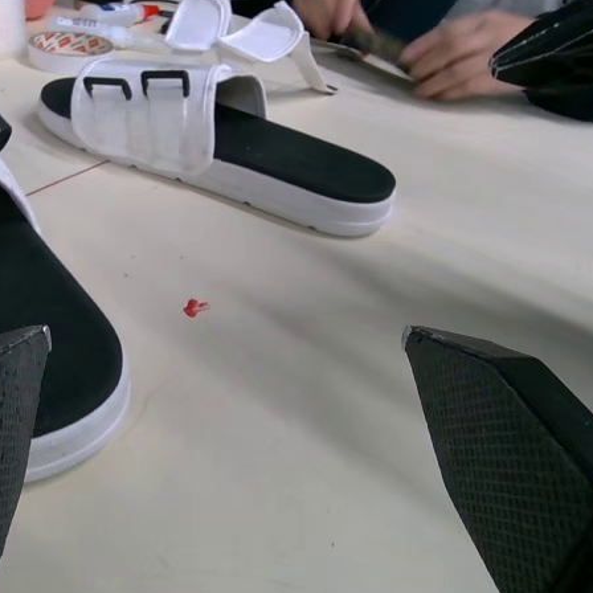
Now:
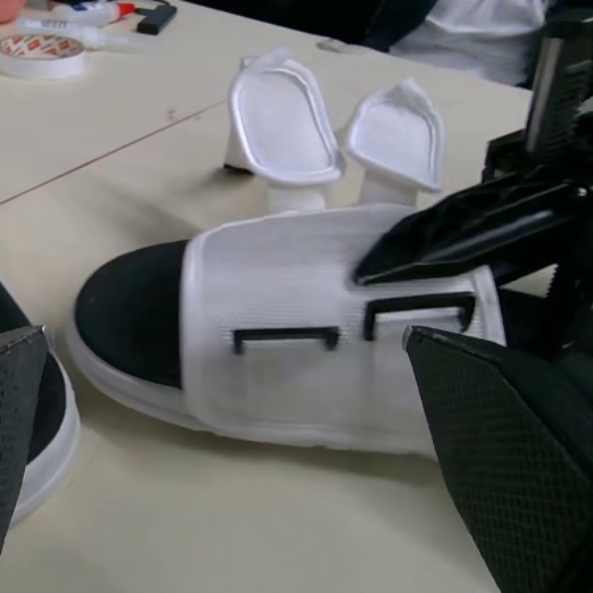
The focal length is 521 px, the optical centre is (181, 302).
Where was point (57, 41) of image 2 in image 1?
[87, 39]
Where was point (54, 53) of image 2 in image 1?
[84, 50]
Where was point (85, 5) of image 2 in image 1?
[112, 6]
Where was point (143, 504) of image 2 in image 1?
[188, 455]
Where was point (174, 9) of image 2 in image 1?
hidden
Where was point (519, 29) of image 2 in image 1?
hidden
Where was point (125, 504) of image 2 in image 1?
[171, 455]
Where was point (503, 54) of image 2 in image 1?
hidden
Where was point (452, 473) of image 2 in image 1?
on the gripper
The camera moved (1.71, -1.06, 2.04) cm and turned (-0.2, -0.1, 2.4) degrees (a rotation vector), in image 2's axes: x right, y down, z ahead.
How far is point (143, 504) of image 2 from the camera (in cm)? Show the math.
In image 1: (188, 455)
Lens distortion: small
Without the rotation = (188, 455) rotated by (0.2, 0.1, -2.4) degrees = (195, 453)
Shift in x = 195 - 143 = 52 px
Pixels from centre = 195 - 181 = 14 px
Depth = (focal length * move right - pixels from centre * move ahead) / shift = (521 * 1.71 - 14 * 2.04) / 52 = (890.91 - 28.56) / 52 = 862.35 / 52 = 16.6 cm
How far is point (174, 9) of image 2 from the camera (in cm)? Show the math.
In image 1: hidden, so can't triangulate
Depth ~ 69.3 cm
